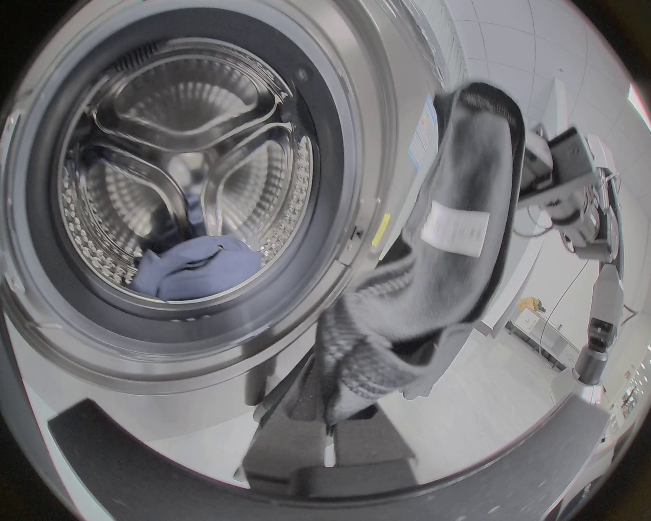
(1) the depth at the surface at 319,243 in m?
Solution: 0.221
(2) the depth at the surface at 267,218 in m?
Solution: 0.464
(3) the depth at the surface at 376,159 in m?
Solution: 0.200
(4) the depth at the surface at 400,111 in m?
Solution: 0.166
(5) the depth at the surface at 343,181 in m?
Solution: 0.177
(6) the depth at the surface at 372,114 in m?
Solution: 0.159
